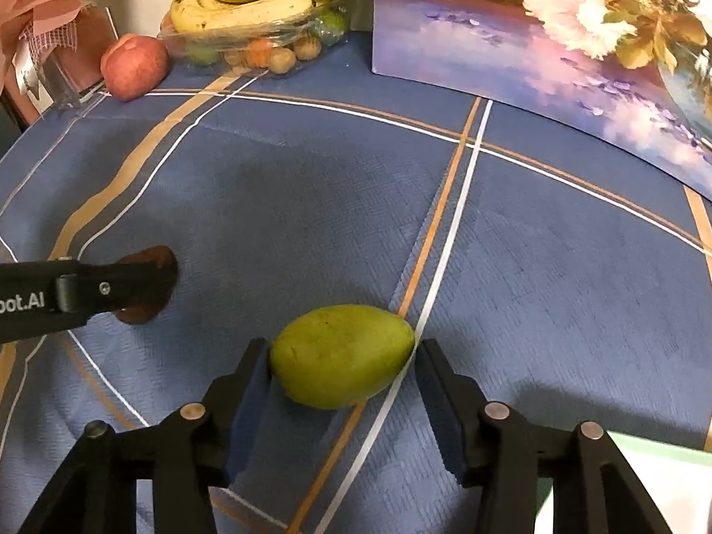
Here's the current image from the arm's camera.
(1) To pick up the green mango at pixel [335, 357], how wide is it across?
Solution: 0.048m
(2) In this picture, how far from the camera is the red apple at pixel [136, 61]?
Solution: 0.256m
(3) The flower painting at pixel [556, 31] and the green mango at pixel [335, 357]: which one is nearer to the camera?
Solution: the green mango
